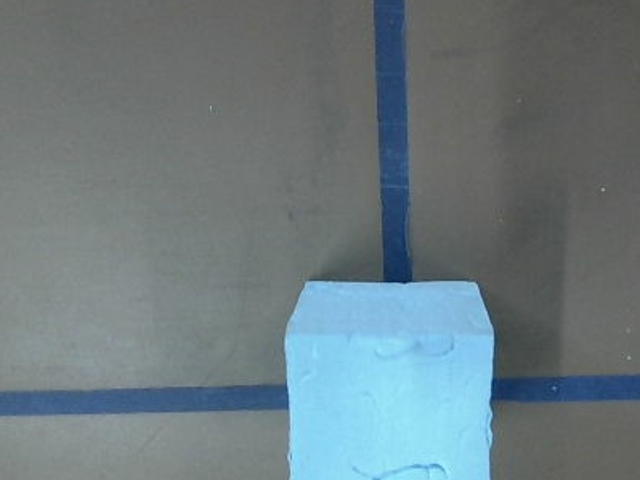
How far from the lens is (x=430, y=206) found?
256 mm

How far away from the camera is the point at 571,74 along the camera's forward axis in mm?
242

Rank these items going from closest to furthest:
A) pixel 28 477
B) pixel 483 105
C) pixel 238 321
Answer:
pixel 483 105
pixel 238 321
pixel 28 477

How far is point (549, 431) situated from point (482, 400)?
0.078m

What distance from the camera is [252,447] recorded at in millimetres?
283

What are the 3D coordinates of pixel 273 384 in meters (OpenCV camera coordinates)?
(-0.017, 0.053, 0.276)

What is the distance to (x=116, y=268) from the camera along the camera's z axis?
27.3 centimetres

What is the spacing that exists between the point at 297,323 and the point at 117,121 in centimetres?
9.9

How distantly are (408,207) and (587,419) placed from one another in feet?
0.342

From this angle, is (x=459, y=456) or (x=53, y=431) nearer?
(x=459, y=456)

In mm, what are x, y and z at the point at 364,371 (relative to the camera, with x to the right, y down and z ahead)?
(13, 37, 209)

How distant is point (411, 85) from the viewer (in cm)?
24.9

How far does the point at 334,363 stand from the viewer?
0.686ft

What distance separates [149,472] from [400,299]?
0.125 m

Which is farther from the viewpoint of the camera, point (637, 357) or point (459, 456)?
point (637, 357)

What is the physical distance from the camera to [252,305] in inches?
10.65

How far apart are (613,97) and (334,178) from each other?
0.097m

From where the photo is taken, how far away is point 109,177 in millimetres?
266

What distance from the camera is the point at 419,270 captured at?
261mm

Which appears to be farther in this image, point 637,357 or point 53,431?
point 53,431

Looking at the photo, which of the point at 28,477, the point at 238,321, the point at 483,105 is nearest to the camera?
the point at 483,105

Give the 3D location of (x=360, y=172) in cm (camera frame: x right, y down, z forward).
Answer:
(1.4, -2.3, 25.6)

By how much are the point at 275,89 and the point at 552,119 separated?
9.3 cm
